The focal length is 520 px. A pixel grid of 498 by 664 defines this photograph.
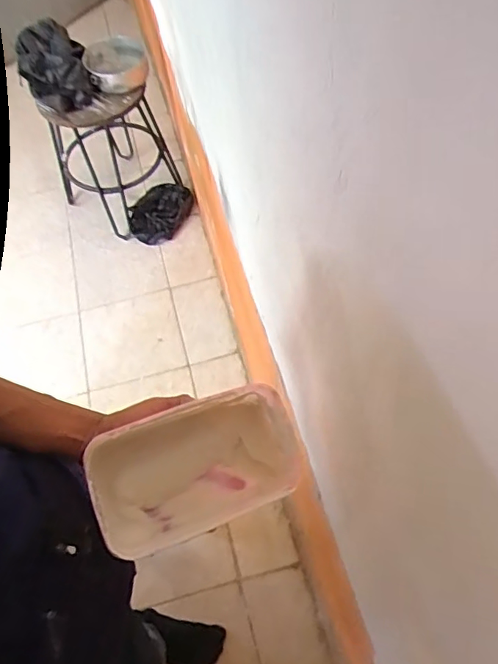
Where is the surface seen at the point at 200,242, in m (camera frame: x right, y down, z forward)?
(-0.181, -0.331, 1.920)

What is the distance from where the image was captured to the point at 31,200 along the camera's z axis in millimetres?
2061

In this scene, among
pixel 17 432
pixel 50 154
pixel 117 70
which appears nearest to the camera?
pixel 17 432

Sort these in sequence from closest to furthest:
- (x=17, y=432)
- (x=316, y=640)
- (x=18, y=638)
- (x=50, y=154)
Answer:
(x=18, y=638)
(x=17, y=432)
(x=316, y=640)
(x=50, y=154)

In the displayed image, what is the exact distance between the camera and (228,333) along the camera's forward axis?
1.606 m

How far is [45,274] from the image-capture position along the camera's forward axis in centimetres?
189.6

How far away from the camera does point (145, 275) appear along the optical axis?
1.860 m

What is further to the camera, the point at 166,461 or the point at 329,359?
the point at 166,461

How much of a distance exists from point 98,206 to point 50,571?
1.653m

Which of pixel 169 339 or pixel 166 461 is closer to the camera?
pixel 166 461

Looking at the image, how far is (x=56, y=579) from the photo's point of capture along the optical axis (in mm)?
458

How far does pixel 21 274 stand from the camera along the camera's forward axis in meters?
1.897

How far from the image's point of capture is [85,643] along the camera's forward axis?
0.440 m

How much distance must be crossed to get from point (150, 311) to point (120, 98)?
64.2 centimetres

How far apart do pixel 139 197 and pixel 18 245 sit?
1.639 feet

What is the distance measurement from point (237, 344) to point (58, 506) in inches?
44.57

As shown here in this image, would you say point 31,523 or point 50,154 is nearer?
point 31,523

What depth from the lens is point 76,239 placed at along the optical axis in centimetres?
197.1

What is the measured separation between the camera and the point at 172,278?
70.92 inches

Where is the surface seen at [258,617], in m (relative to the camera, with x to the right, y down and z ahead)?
(0.022, 0.685, 1.244)

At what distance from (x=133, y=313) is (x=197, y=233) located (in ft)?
1.383

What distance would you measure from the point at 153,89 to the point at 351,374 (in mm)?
2311

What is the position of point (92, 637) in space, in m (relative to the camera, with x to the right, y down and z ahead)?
(-0.134, 0.262, 0.444)
